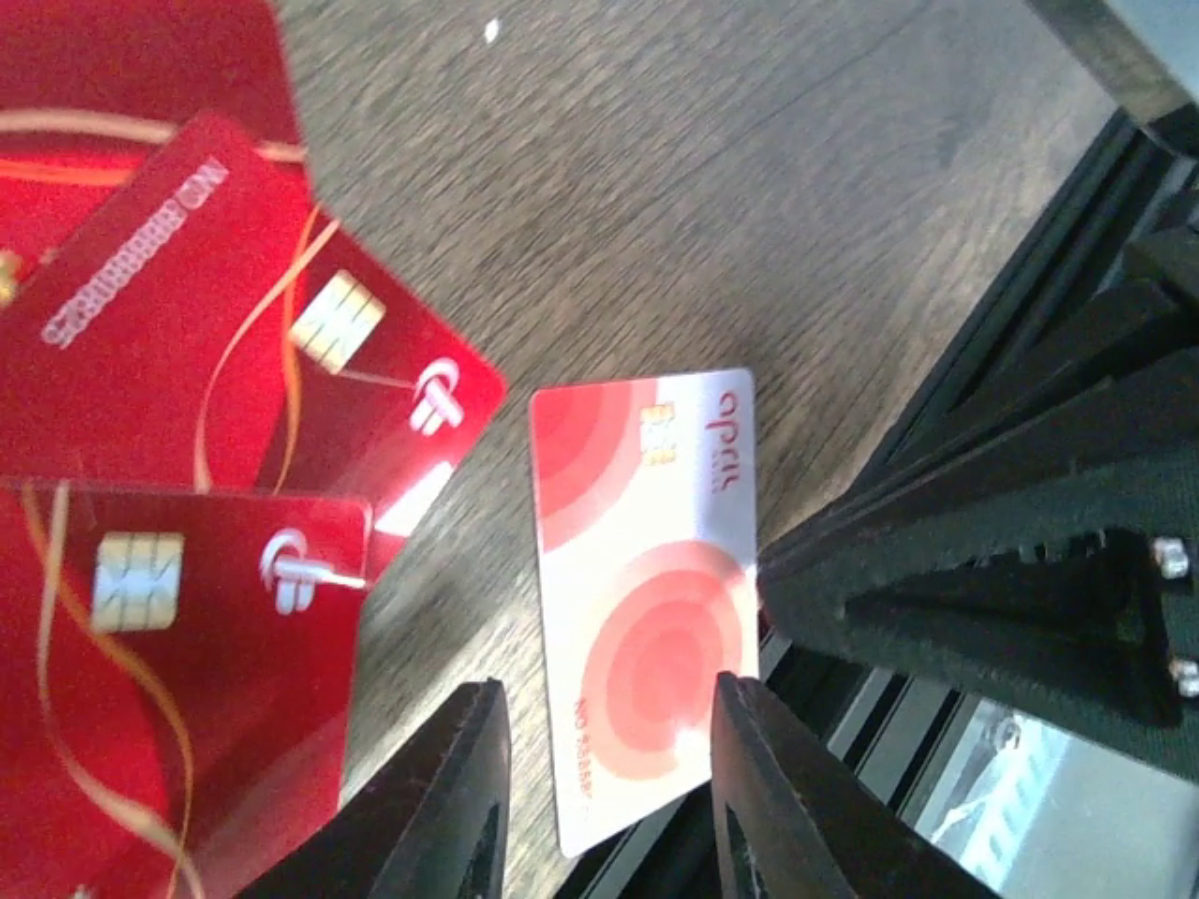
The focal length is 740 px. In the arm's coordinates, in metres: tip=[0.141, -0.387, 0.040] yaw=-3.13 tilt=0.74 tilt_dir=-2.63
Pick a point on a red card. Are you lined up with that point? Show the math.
Red card: pixel (180, 626)
Spot straight below the gripper: (491, 655)
Gap right in the picture ≈ -0.044 m
Gap up in the picture ≈ 0.016 m
Picture right, in the arm's axes = (cos(yaw), sin(yaw)) = (cos(-3.13), sin(-3.13)) = (-1.000, -0.012)
Picture up, in the arm's axes = (-sin(yaw), cos(yaw)) = (0.012, -1.000)
Move = gap right × picture right + gap up × picture up = -0.044 × (-1.000, -0.012) + 0.016 × (0.012, -1.000) = (0.044, -0.015) m
New position = tip + move = (0.141, -0.387) + (0.044, -0.015) = (0.185, -0.402) m
Distance to move = √(0.044² + (-0.015)²) = 0.046 m
Lined up (within 0.02 m)? 0.046 ≥ 0.02, so no
